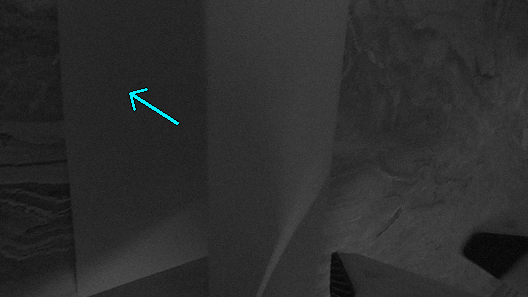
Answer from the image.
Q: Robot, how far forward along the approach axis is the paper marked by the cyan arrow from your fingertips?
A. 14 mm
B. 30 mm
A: A.
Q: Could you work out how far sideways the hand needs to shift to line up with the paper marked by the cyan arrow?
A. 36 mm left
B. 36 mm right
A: A.
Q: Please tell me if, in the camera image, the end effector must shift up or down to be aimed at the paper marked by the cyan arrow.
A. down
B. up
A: B.
